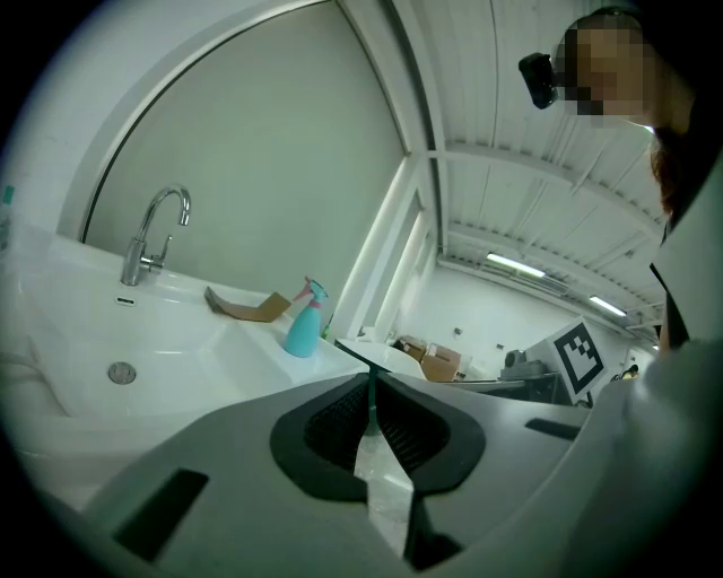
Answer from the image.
Find the distance between the spot at pixel 475,227 and the camera.
Answer:
about 2.81 meters
What is the true 3D distance from the spot at pixel 507,238 to the spot at pixel 323,311?
Answer:
about 3.33 meters
Who is nearer to the camera, the spot at pixel 294,356 or the spot at pixel 403,350?
Answer:
the spot at pixel 294,356
If I'm looking through this camera, how far away is the spot at pixel 481,279?
Answer:
about 3.82 meters
Which one is farther, camera-wise: the spot at pixel 323,311 or the spot at pixel 507,238?
Answer:
the spot at pixel 507,238
how far away is the spot at pixel 403,350 from the spot at pixel 347,236
Answer:
about 2.31 meters
What's the camera's distance to the spot at pixel 347,236?
Answer:
about 1.29 meters
